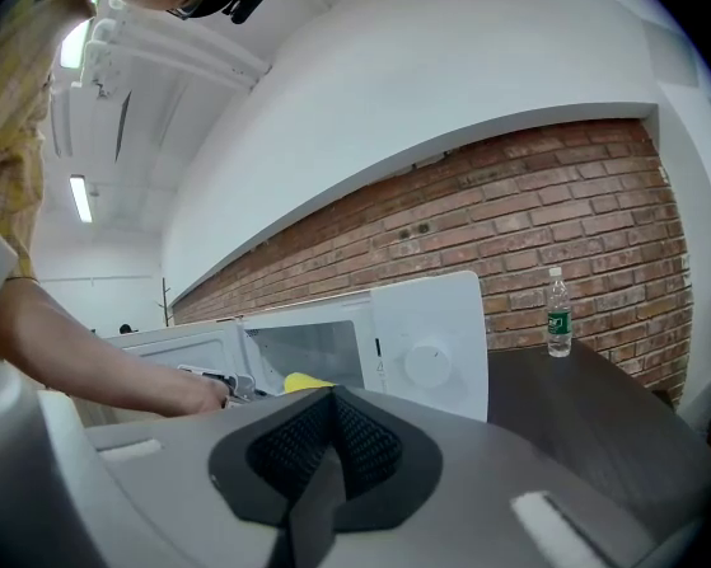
Query: Is the distance from the camera to the microwave at (426,350) smaller than the distance from the camera to the corn at (304,383)? Return a boolean.
Result: True
Query: What's the depth of pixel (394,123) in this frame?
Result: The camera is 531 millimeters from pixel (394,123).
Query: Which would the camera see as farther away: pixel (406,183) or pixel (230,344)?
Result: The farther one is pixel (406,183).
Query: How far is the microwave at (426,350) from the corn at (304,383)?
Result: About 278 millimeters apart.
